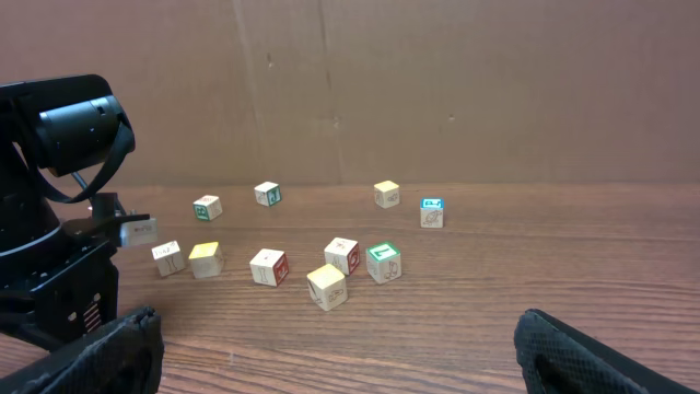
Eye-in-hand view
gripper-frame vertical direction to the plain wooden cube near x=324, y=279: down
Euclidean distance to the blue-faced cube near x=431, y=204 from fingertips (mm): 402
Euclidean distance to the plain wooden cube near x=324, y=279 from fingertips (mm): 272
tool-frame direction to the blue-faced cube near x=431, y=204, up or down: down
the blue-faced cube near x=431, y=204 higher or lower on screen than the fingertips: higher
